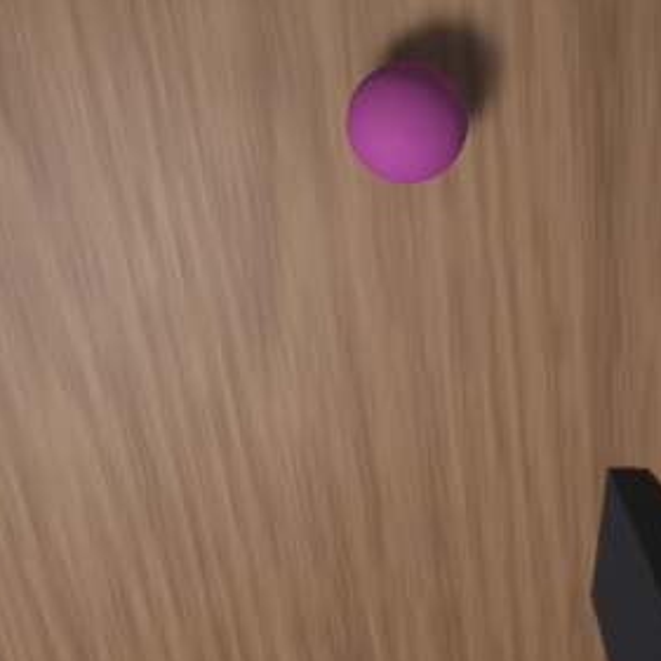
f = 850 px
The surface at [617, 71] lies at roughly 39 centimetres from the camera.
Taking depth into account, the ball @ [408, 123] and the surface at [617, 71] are 12 centimetres apart.
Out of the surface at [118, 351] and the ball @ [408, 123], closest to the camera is the ball @ [408, 123].
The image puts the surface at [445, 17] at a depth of 38 centimetres.
